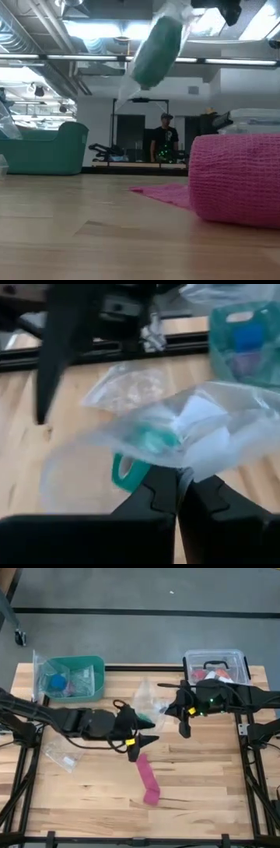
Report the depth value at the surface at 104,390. 58.2 centimetres
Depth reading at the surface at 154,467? 8.7 centimetres
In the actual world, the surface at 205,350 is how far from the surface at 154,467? 61.7 centimetres
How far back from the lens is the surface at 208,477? 7.9 centimetres
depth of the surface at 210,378 58.8 centimetres
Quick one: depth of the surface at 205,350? 64.5 centimetres
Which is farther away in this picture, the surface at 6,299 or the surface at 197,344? the surface at 197,344
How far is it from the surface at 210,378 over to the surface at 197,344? 12.3 centimetres
